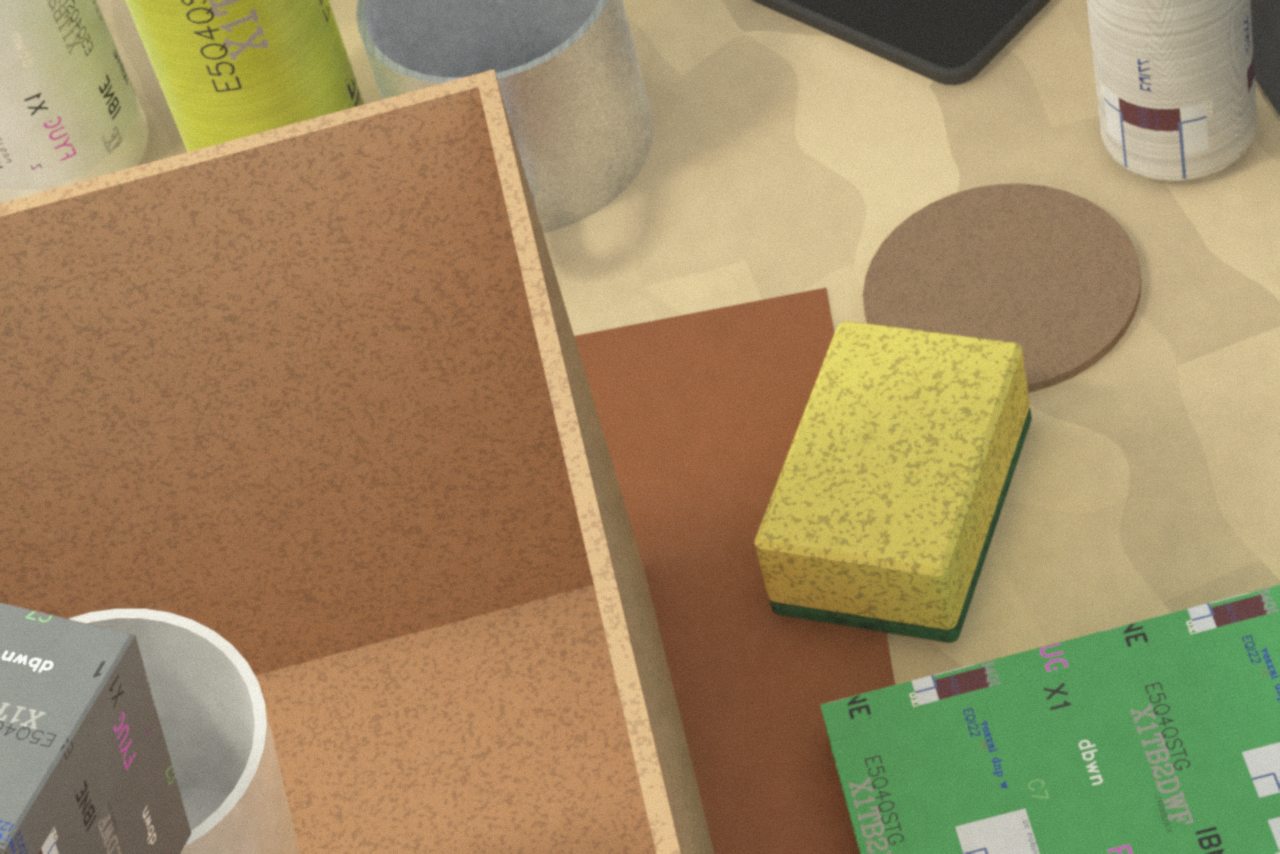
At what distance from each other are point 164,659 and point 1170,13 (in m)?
0.39

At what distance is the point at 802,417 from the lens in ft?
3.33

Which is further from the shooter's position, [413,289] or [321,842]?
[321,842]

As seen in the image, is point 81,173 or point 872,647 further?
point 81,173

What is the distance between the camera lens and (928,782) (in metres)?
0.94

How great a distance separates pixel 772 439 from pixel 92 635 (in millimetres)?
352

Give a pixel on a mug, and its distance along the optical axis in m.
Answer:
(547, 99), 1.097 m

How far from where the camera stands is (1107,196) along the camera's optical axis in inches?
43.36

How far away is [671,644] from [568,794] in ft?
0.21

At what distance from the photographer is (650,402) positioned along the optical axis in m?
1.08

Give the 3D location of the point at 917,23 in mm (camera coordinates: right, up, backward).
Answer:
(100, 145, -1162)

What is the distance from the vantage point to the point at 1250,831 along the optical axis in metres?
0.91

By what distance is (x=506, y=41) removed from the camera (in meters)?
1.19

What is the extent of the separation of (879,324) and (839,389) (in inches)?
2.61

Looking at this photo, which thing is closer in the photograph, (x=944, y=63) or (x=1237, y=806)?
(x=1237, y=806)

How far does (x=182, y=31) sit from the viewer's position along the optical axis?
1.09m

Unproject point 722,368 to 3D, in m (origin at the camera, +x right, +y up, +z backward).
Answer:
(0.028, 0.020, -1.082)

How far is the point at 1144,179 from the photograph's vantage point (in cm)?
110.3
